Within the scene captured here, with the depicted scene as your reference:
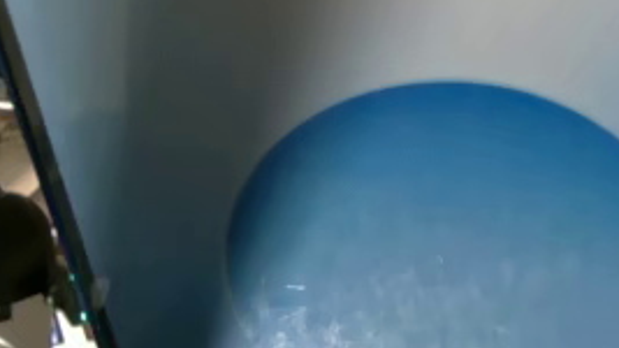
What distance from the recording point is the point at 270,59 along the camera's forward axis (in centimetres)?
6.9

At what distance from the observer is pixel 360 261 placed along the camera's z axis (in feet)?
0.25

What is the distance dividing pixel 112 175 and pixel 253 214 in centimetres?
1.4

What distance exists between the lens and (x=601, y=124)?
0.07 m

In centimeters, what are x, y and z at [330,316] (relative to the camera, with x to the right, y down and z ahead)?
(0.2, 1.5, 8.0)

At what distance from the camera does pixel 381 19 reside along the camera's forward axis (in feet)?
0.21

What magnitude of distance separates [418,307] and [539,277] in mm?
13

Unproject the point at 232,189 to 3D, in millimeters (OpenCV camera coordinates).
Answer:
(-7, 1, 76)

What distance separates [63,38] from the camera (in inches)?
2.84

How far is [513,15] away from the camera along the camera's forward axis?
6.2cm

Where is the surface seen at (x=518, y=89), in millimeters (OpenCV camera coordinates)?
(19, -8, 65)

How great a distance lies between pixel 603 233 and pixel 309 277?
0.098 feet

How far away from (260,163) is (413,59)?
1.8 centimetres

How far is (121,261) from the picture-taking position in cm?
8.1

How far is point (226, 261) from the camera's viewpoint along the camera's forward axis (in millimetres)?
79

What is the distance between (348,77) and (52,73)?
2.7 cm

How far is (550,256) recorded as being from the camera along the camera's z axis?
0.07 meters

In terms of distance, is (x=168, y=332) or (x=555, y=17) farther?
(x=168, y=332)
